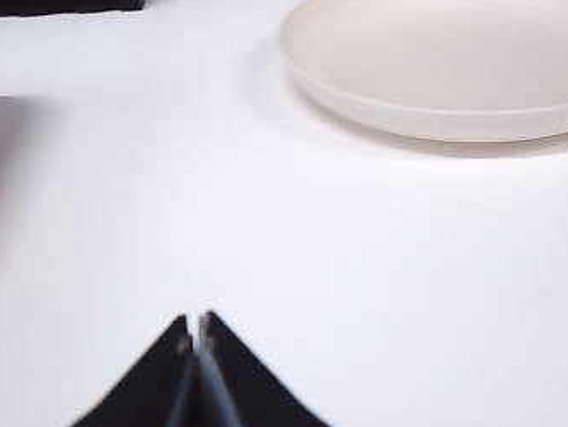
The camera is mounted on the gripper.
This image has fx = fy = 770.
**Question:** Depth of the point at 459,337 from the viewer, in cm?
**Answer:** It's 27.5 cm away.

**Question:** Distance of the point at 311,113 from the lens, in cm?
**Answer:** The camera is 41.2 cm from the point at 311,113.

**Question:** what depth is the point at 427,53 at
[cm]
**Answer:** I'd estimate 45.4 cm.

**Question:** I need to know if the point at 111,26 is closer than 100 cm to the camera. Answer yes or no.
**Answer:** Yes

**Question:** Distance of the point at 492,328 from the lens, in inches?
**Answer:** 11.0 in.

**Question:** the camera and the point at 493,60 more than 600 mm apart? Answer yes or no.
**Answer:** No

